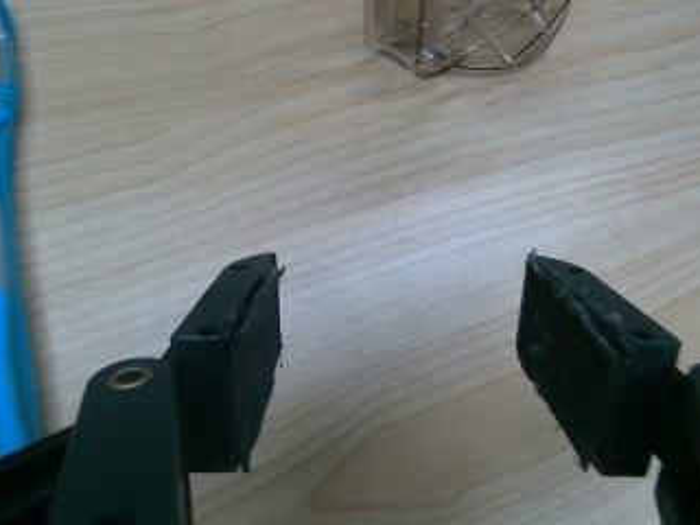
Question: Find the distance between the point at <436, 432> and the camera. A rough figure will do.
Answer: About 0.12 m

Question: Estimate how far from the lens the point at <173, 357> is. A rough figure will do.
Answer: About 0.07 m

Question: Tell me the distance from the camera to the point at <283, 40>. A rough figure will do.
Answer: About 0.19 m

Question: Please compare the point at <281, 202> and the point at <364, 55> and say which is nearer to the camera.
Answer: The point at <281, 202>

